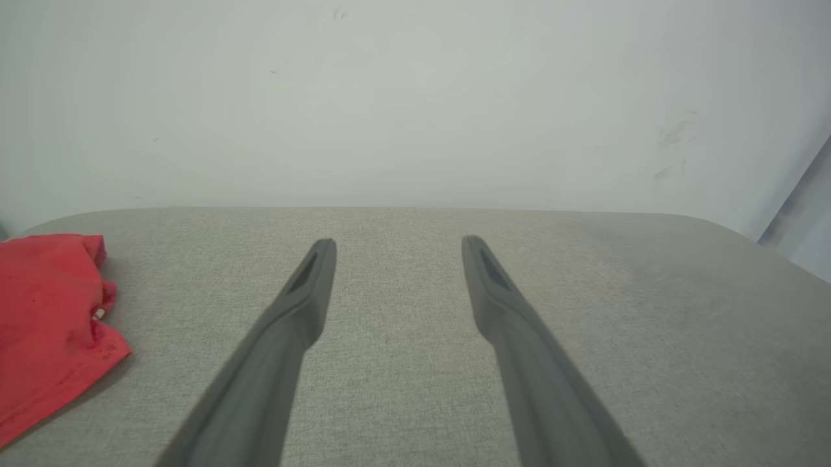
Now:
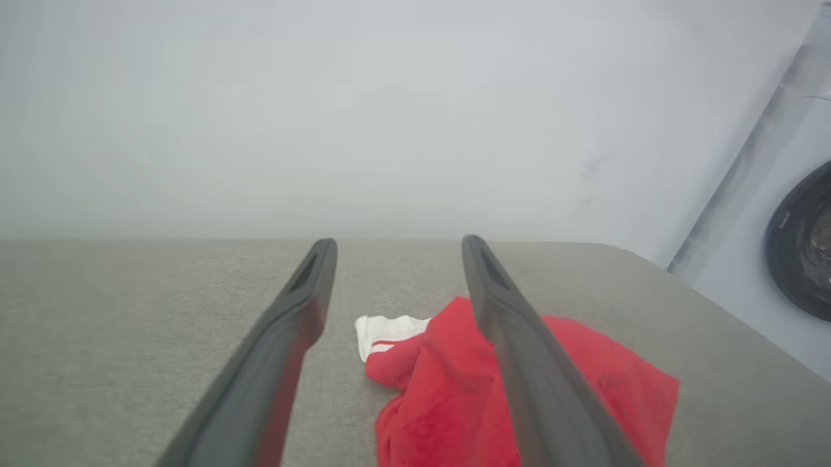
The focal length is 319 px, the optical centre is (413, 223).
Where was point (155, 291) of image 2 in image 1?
[278, 243]
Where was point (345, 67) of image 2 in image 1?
[420, 45]
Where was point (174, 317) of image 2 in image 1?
[298, 261]
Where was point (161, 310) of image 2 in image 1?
[287, 256]
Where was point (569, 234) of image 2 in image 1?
[644, 207]
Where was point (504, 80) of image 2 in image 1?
[576, 46]
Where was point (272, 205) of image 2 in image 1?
[354, 179]
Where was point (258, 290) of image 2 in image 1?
[360, 243]
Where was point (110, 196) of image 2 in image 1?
[219, 173]
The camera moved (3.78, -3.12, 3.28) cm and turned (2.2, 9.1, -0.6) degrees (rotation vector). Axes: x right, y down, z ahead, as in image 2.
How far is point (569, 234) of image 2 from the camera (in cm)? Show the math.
Match in image 1: (644, 207)
Lens distortion: small
Without the rotation = (644, 207) rotated by (-2.2, -9.1, 0.6) degrees = (574, 222)
Parallax in y = 222 - 234 = -12 px
Pixels from centre = 222 - 223 = -1 px
Depth = (focal length * move down - pixels from centre * move ahead) / parallax = (319 * (-3.12) - (-1) * 3.28) / (-12) = (-995.28 - (-3.28)) / (-12) = -992 / (-12) = 82.7 cm
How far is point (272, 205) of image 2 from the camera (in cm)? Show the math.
Match in image 1: (354, 179)
Lens distortion: small
Without the rotation = (354, 179) rotated by (-2.2, -9.1, 0.6) degrees = (300, 189)
Parallax in x = 300 - 272 = 28 px
Pixels from centre = 300 - 413 = -113 px
Depth = (focal length * move right - pixels from centre * move ahead) / parallax = (319 * 3.78 - (-113) * 3.28) / 28 = (1205.82 - (-370.64)) / 28 = 1576.46 / 28 = 56.3 cm
